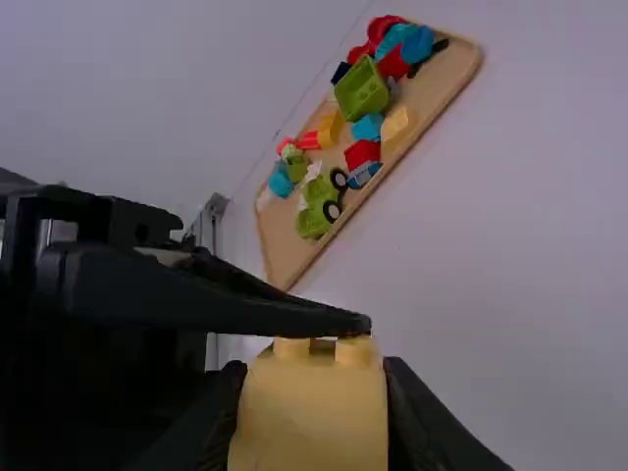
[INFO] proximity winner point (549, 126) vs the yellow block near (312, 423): The yellow block near (312, 423).
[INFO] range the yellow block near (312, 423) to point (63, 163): 83.7 centimeters.
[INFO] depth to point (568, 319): 23.7 centimeters.
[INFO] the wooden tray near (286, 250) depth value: 55.1 centimeters.
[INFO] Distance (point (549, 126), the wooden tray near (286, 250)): 35.3 centimeters.
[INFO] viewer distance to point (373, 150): 45.0 centimeters.
